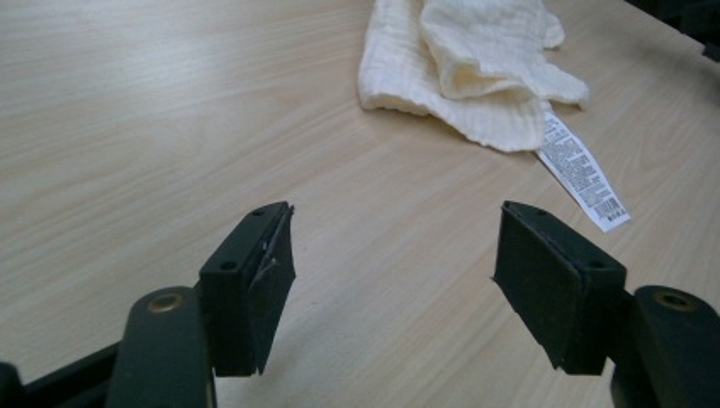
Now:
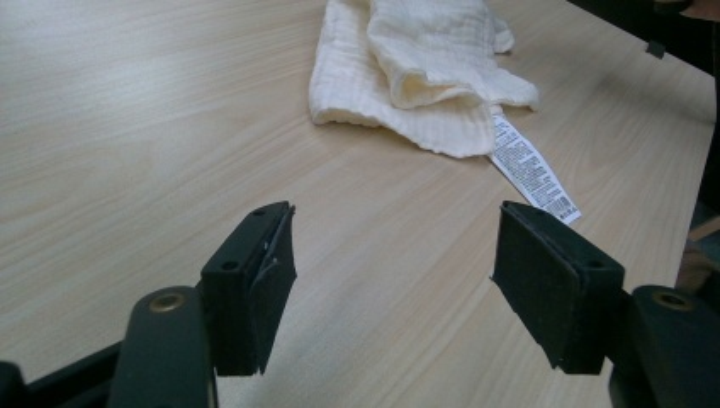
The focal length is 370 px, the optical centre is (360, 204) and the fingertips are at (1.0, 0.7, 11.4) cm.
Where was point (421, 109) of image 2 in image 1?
[470, 101]
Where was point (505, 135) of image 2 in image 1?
[554, 131]
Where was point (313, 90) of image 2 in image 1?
[363, 75]
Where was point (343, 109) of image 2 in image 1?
[394, 95]
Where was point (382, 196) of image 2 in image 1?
[430, 184]
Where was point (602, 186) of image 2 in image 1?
[653, 190]
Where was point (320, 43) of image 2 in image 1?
[369, 28]
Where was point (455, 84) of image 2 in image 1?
[507, 76]
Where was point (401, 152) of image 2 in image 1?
[448, 142]
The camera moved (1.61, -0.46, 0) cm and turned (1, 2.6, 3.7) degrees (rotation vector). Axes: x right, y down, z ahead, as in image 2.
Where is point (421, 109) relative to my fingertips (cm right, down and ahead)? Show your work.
Same point in image 1: (470, 101)
Lens distortion: small
With the camera's turn undone = (470, 101) rotated by (-1, -2.6, -3.7) degrees = (445, 103)
Shift in x = 445 − 421 = 24 px
Pixels from centre = 445 − 360 = 85 px
Depth = (focal length × move right − pixels from centre × move ahead) ÷ shift = (370 × 1.61 − 85 × 0) ÷ 24 = (595.7 − 0) ÷ 24 = 595.7 ÷ 24 = 24.8 cm
Right of the camera = (x − centre x) × depth ÷ focal length = (421 − 360) × 24.8 ÷ 370 = 4.1 cm
Down from the camera = (y − centre y) × depth ÷ focal length = (109 − 204) × 24.8 ÷ 370 = -6.4 cm
From the fingertips = (right, down, depth) − fingertips = (4.1, -6.4, 24.8) − (1.0, 0.7, 11.4) = (3.1, -7.1, 13.4) cm
If I closed now, would that point be between the fingertips? no
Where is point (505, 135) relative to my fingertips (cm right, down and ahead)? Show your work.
Same point in image 1: (554, 131)
Lens distortion: small
With the camera's turn undone = (554, 131) rotated by (-1, -2.6, -3.7) degrees = (528, 128)
Shift in x = 528 − 505 = 23 px
Pixels from centre = 528 − 360 = 168 px
Depth = (focal length × move right − pixels from centre × move ahead) ÷ shift = (370 × 1.61 − 168 × 0) ÷ 23 = (595.7 − 0) ÷ 23 = 595.7 ÷ 23 = 25.9 cm
Right of the camera = (x − centre x) × depth ÷ focal length = (505 − 360) × 25.9 ÷ 370 = 10.2 cm
Down from the camera = (y − centre y) × depth ÷ focal length = (135 − 204) × 25.9 ÷ 370 = -4.8 cm
From the fingertips = (right, down, depth) − fingertips = (10.2, -4.8, 25.9) − (1.0, 0.7, 11.4) = (9.2, -5.5, 14.5) cm
If I closed now, would that point be between the fingertips? no
